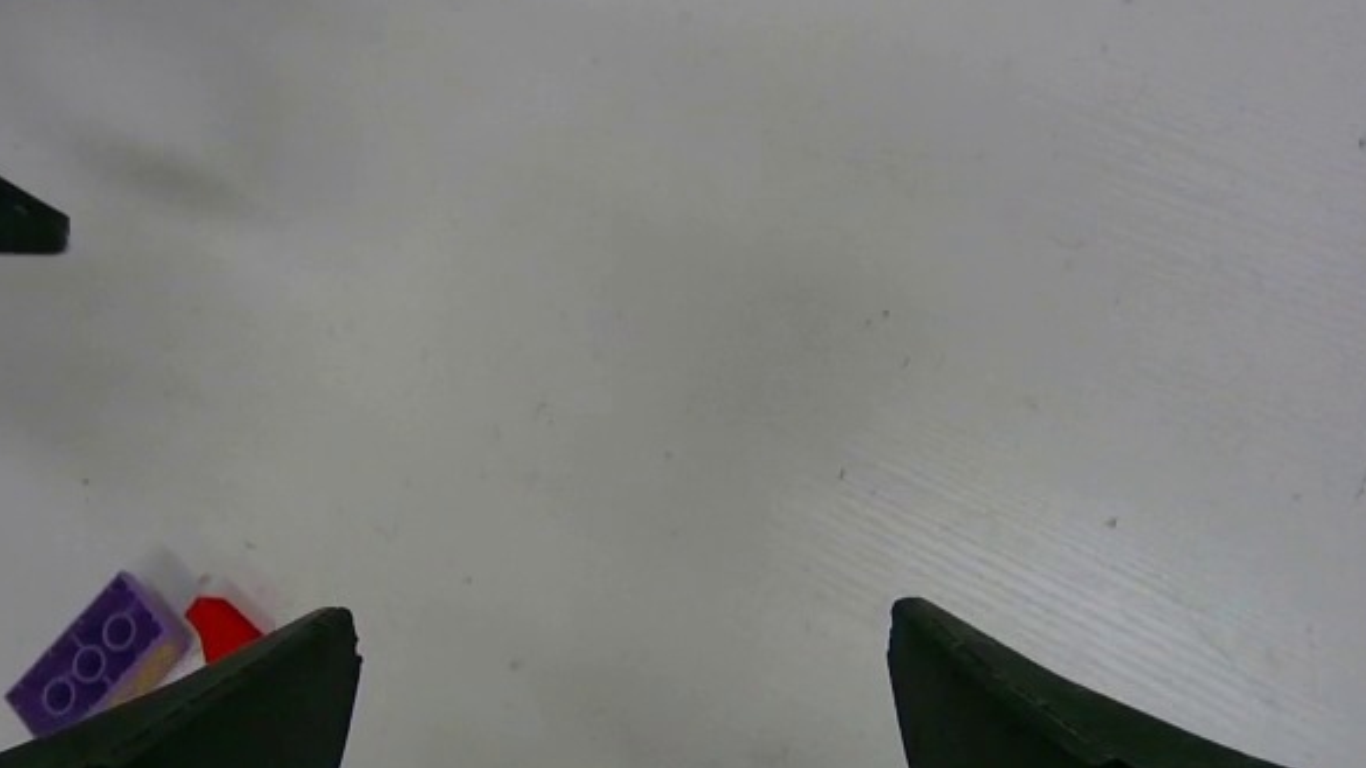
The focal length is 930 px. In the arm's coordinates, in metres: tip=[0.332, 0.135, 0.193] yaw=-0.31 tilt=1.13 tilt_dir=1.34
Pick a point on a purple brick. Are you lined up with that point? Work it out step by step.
Purple brick: pixel (122, 647)
Spot straight below the gripper: (727, 682)
Error right in the picture ≈ -0.215 m
Error up in the picture ≈ 0.016 m
Picture right, in the arm's axes = (cos(yaw), sin(yaw)) = (cos(-0.31), sin(-0.31)) = (0.952, -0.305)
Picture up, in the arm's axes = (-sin(yaw), cos(yaw)) = (0.305, 0.952)
Move = error right × picture right + error up × picture up = -0.215 × (0.952, -0.305) + 0.016 × (0.305, 0.952) = (-0.200, 0.081) m
New position = tip + move = (0.332, 0.135) + (-0.200, 0.081) = (0.132, 0.216) m
Distance to move = √((-0.200)² + 0.081²) = 0.216 m
Lined up (within 0.02 m)? 0.216 ≥ 0.02, so no
